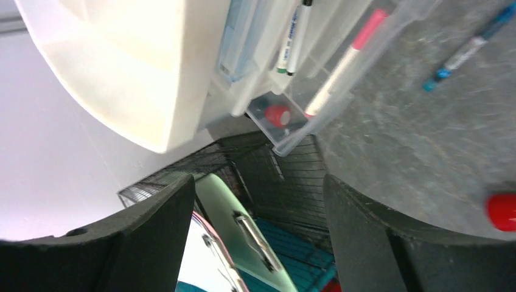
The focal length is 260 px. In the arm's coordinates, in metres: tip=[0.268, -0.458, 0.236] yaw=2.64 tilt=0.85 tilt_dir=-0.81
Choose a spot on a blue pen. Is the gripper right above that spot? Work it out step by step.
Blue pen: at (477, 42)
Spot straight below the gripper: (416, 75)
Offset right in the picture ≈ 0.038 m
Offset up in the picture ≈ 0.043 m
Picture right, in the arm's axes = (cos(yaw), sin(yaw)) = (cos(2.64), sin(2.64)) = (-0.877, 0.481)
Picture up, in the arm's axes = (-sin(yaw), cos(yaw)) = (-0.481, -0.877)
Move = offset right × picture right + offset up × picture up = 0.038 × (-0.877, 0.481) + 0.043 × (-0.481, -0.877) = (-0.054, -0.019) m
Target = tip + move = (0.268, -0.458) + (-0.054, -0.019) = (0.214, -0.477) m
Distance to move = √((-0.054)² + (-0.019)²) = 0.057 m
Lined up (within 0.02 m)? 0.057 ≥ 0.02, so no
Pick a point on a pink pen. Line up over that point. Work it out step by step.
Pink pen: at (350, 56)
Spot straight below the gripper: (416, 75)
Offset right in the picture ≈ -0.029 m
Offset up in the picture ≈ 0.033 m
Picture right, in the arm's axes = (cos(yaw), sin(yaw)) = (cos(2.64), sin(2.64)) = (-0.877, 0.481)
Picture up, in the arm's axes = (-sin(yaw), cos(yaw)) = (-0.481, -0.877)
Move = offset right × picture right + offset up × picture up = -0.029 × (-0.877, 0.481) + 0.033 × (-0.481, -0.877) = (0.010, -0.043) m
Target = tip + move = (0.268, -0.458) + (0.010, -0.043) = (0.278, -0.501) m
Distance to move = √(0.010² + (-0.043)²) = 0.044 m
Already lined up (within 0.02 m)? 0.044 ≥ 0.02, so no
